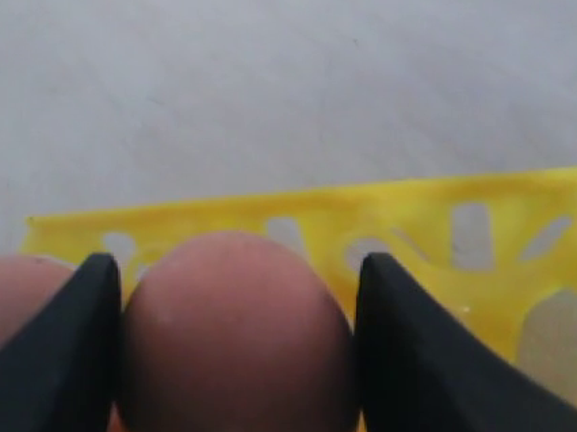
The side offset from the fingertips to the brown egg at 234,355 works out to 1 mm to the left.
